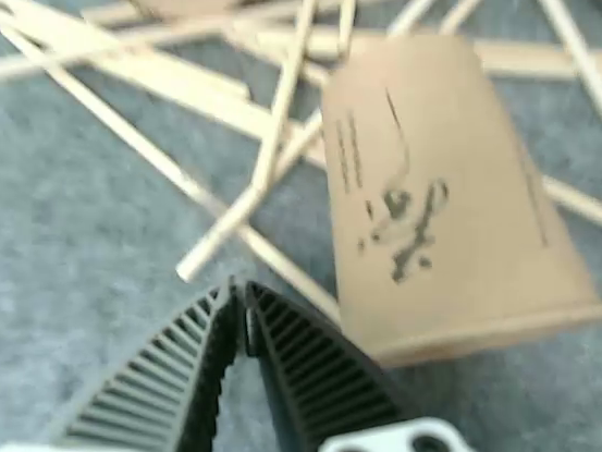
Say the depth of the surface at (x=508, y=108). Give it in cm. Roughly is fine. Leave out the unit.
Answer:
19
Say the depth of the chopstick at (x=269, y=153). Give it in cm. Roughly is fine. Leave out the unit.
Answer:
17
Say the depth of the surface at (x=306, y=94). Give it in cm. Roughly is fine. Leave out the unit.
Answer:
18
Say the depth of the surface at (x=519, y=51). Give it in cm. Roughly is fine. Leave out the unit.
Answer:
19
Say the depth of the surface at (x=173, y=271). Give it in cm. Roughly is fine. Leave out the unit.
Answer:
16
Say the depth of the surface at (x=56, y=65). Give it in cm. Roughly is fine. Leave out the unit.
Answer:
17
